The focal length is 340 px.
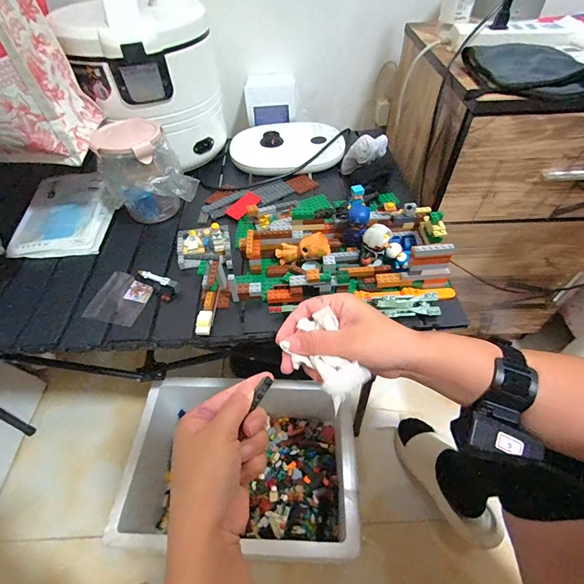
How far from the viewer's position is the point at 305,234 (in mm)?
518

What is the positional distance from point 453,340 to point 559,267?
1.929 ft

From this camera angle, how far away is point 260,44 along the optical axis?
85.9cm

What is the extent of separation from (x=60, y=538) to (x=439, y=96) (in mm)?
1123

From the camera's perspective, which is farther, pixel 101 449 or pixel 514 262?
pixel 101 449

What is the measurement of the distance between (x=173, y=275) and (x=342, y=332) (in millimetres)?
319

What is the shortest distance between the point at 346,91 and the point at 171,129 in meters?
0.54

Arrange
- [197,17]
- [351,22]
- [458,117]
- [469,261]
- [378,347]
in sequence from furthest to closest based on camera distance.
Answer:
1. [351,22]
2. [469,261]
3. [197,17]
4. [458,117]
5. [378,347]

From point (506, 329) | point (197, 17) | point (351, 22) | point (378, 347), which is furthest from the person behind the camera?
point (506, 329)

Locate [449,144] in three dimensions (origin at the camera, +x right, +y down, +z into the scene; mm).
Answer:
(252, -235, 546)

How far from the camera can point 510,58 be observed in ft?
1.69

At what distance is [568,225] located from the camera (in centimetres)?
63.6

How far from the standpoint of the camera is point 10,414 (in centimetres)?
82.5

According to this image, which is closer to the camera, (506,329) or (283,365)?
(283,365)

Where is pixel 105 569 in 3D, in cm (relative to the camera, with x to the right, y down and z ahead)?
(-36.6, 54.5, 67.1)

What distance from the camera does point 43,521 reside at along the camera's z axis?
0.73m

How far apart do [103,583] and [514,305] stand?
105.3 cm

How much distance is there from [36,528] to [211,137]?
89.3 centimetres

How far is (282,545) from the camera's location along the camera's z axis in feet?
1.73

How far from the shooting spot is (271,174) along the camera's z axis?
67.4 cm

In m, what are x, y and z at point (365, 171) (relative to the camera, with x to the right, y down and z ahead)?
(0.142, -0.234, 0.661)

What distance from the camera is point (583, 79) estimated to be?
0.46 meters

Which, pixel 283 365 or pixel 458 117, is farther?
pixel 458 117
